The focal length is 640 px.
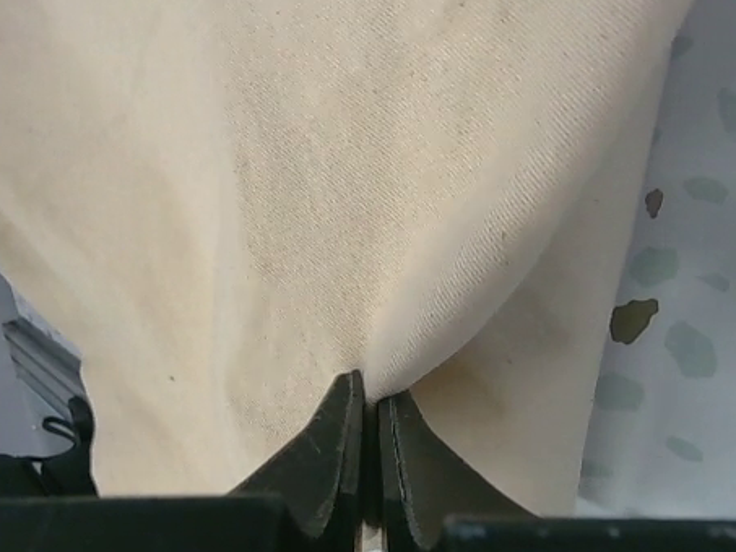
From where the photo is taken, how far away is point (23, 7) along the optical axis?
0.806ft

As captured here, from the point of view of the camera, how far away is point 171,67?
215mm

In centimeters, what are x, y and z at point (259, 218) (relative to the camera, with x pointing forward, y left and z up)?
(17.9, 3.0, 1.6)

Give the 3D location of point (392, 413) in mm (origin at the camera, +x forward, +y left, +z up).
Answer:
(113, -4, -25)

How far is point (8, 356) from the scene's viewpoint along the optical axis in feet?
2.59

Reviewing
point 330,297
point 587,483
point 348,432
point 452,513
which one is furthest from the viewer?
point 587,483

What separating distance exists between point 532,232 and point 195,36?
0.435 ft

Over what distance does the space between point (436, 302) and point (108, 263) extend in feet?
0.54

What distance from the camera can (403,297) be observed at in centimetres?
13.6

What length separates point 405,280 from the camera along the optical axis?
0.456ft

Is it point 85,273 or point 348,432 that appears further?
point 85,273

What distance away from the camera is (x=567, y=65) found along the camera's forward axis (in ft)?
0.42

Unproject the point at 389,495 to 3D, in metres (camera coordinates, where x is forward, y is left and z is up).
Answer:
(0.078, -0.003, -0.027)

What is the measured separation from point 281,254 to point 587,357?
0.306 ft

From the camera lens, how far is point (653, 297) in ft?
0.64

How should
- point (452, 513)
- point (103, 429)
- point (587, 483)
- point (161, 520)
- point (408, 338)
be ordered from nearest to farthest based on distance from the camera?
point (161, 520) → point (452, 513) → point (408, 338) → point (587, 483) → point (103, 429)

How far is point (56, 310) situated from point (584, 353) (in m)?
0.22

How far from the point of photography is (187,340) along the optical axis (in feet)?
0.76

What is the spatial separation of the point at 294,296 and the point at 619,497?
14.4 cm

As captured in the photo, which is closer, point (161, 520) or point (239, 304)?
point (161, 520)

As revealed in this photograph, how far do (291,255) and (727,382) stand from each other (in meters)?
0.13

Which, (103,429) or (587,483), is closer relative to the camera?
(587,483)

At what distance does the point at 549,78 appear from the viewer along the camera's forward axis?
130mm
